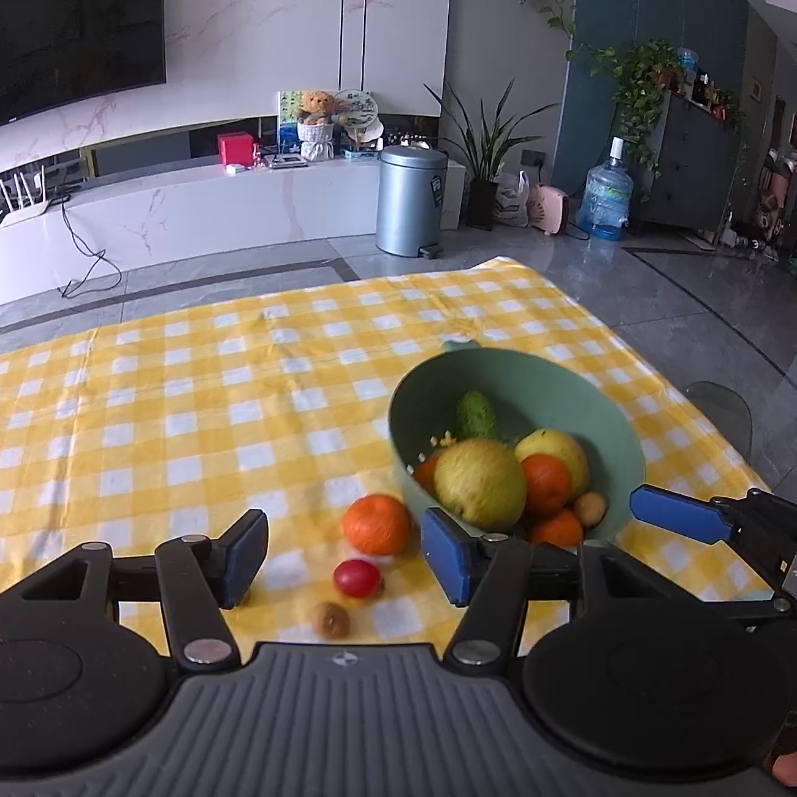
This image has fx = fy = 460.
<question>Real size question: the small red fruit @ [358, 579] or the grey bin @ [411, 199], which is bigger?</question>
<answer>The grey bin.</answer>
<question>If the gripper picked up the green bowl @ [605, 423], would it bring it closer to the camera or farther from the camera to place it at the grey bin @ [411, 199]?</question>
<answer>Farther.</answer>
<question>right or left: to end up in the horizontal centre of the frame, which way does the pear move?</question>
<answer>Left.</answer>
